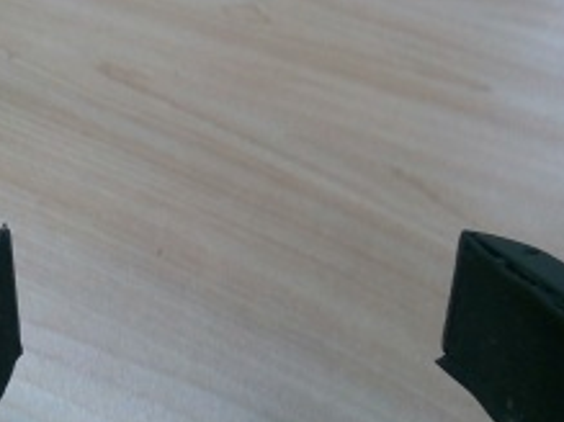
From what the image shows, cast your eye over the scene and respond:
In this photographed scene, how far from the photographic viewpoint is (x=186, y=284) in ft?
0.550

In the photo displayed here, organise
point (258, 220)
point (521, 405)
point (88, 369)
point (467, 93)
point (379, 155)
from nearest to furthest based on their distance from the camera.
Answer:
point (521, 405) < point (88, 369) < point (258, 220) < point (379, 155) < point (467, 93)

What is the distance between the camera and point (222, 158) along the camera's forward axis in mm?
197

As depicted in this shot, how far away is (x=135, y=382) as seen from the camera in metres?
0.148

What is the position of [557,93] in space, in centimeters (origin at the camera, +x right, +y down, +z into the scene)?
(10.6, -4.6, 24.3)

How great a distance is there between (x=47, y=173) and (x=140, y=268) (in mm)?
49

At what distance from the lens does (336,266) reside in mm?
181

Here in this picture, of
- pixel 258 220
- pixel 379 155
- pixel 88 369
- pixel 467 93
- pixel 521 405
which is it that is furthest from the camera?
pixel 467 93

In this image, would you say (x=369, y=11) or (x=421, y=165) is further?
(x=369, y=11)

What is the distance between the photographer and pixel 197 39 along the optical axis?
0.227m

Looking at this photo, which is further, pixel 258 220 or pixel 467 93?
pixel 467 93

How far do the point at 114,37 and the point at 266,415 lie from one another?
0.157m

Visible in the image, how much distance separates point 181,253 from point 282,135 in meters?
0.061

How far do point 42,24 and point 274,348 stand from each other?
6.33 inches

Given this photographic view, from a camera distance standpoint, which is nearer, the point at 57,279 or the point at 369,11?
the point at 57,279

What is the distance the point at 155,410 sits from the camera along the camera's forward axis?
0.145 m

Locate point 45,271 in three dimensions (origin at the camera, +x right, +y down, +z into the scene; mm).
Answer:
(-72, 18, 161)

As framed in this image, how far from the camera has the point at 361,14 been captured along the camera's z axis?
0.830 feet

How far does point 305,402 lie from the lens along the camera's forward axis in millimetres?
155

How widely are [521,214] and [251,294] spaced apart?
0.099m

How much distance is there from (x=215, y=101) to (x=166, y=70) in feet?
0.080

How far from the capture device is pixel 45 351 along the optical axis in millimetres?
148

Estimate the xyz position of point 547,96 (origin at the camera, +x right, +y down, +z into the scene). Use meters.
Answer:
(0.102, -0.045, 0.242)
